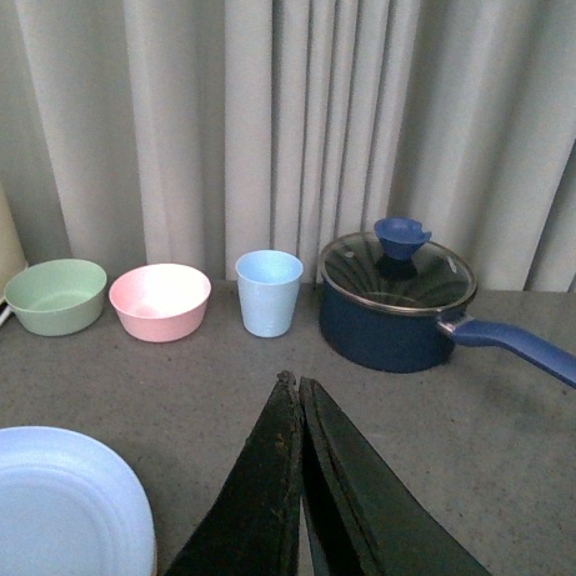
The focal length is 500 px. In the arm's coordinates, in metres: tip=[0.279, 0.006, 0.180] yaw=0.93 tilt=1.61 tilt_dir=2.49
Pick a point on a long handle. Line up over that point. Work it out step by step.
Long handle: at (556, 362)
Spot straight below the gripper: below the picture
Offset right in the picture: about 0.243 m
Offset up in the picture: about 0.249 m
Picture right, in the arm's axes = (cos(yaw), sin(yaw)) = (cos(0.93), sin(0.93)) = (0.598, 0.802)
Picture up, in the arm's axes = (-sin(yaw), cos(yaw)) = (-0.802, 0.598)
Move = offset right * picture right + offset up * picture up = 0.243 * (0.598, 0.802) + 0.249 * (-0.802, 0.598) = (-0.054, 0.344) m
Goal = tip + move = (0.279, 0.006) + (-0.054, 0.344) = (0.225, 0.350) m
Length of the move = sqrt((-0.054)^2 + 0.344^2) = 0.348 m
Lined up before moving (within 0.02 m)? 0.348 >= 0.02, so no
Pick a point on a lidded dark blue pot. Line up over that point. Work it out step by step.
Lidded dark blue pot: at (396, 302)
Spot straight below the gripper: below the picture
Offset right in the picture: about 0.138 m
Offset up in the picture: about 0.347 m
Picture right, in the arm's axes = (cos(yaw), sin(yaw)) = (cos(0.93), sin(0.93)) = (0.598, 0.802)
Picture up, in the arm's axes = (-sin(yaw), cos(yaw)) = (-0.802, 0.598)
Move = offset right * picture right + offset up * picture up = 0.138 * (0.598, 0.802) + 0.347 * (-0.802, 0.598) = (-0.196, 0.318) m
Goal = tip + move = (0.279, 0.006) + (-0.196, 0.318) = (0.083, 0.324) m
Length of the move = sqrt((-0.196)^2 + 0.318^2) = 0.374 m
Lined up before moving (within 0.02 m)? 0.374 >= 0.02, so no
